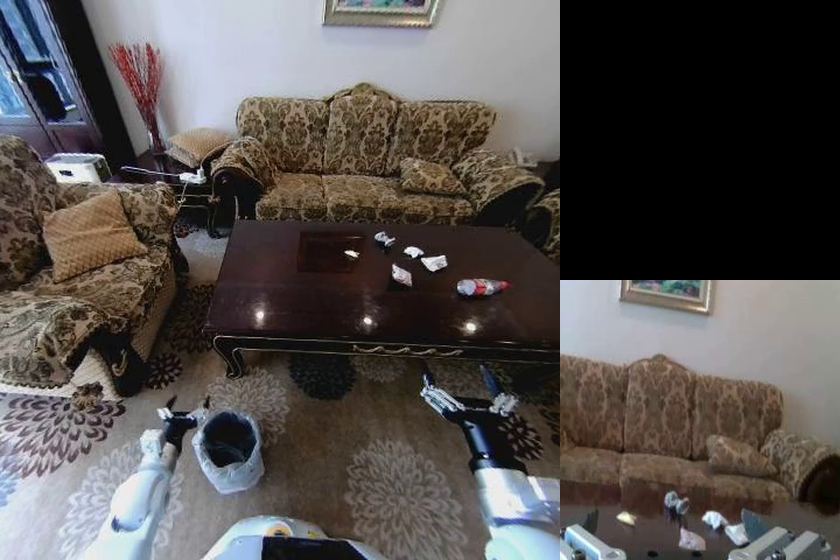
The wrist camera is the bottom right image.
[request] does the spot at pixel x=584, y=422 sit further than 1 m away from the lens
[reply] yes
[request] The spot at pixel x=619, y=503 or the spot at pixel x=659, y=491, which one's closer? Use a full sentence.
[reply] Of the spot at pixel x=659, y=491 and the spot at pixel x=619, y=503, the shallower in depth is the spot at pixel x=619, y=503.
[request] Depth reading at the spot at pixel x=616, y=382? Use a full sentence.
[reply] The distance from the camera to the spot at pixel x=616, y=382 is 2.30 m.
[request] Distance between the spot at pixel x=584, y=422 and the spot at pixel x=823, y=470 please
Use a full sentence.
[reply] The segment joining the spot at pixel x=584, y=422 and the spot at pixel x=823, y=470 has a length of 1.68 m.
